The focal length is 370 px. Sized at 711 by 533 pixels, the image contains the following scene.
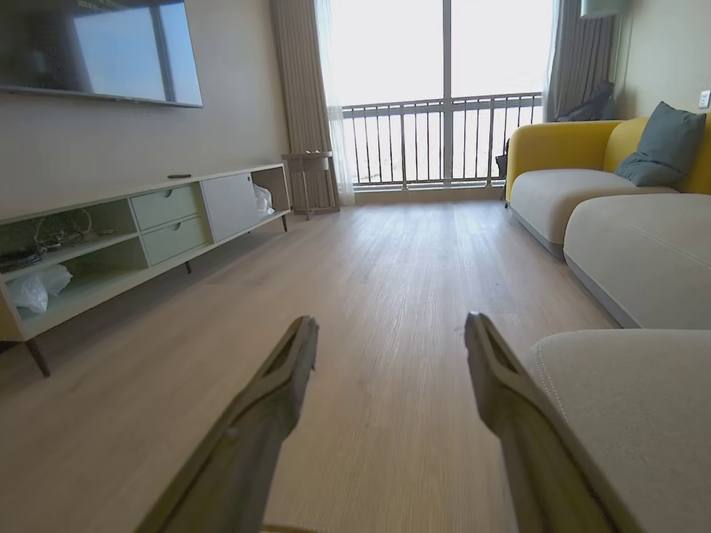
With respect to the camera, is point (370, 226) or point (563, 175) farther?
point (370, 226)

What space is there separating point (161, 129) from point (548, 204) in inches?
83.17

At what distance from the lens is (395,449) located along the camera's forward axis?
0.775 meters

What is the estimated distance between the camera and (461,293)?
147.9 centimetres

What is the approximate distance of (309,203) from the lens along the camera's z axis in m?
3.498

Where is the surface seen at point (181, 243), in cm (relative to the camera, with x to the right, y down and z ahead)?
(-80.2, -10.3, 178.5)

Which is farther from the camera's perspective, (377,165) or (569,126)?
(377,165)

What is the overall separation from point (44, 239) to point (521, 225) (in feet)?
8.024

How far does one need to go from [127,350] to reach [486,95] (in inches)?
143.10

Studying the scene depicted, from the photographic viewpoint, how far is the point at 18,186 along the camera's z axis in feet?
4.748

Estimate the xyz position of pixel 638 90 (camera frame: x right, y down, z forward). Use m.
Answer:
(2.099, -1.309, 2.521)

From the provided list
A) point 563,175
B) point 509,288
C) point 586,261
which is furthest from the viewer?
point 563,175

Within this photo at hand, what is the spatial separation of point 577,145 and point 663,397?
102.22 inches

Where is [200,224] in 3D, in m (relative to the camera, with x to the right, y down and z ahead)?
(-0.768, -0.206, 1.908)

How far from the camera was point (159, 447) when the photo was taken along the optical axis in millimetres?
874

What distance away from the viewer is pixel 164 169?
7.028 feet

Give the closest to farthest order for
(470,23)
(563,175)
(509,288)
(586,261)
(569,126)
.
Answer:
(586,261)
(509,288)
(563,175)
(569,126)
(470,23)

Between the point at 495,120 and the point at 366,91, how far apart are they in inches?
52.93

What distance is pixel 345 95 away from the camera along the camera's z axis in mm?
3843

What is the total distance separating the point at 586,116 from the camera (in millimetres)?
2902

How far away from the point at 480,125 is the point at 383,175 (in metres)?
1.108

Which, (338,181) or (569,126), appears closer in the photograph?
(569,126)

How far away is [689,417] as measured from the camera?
0.970ft
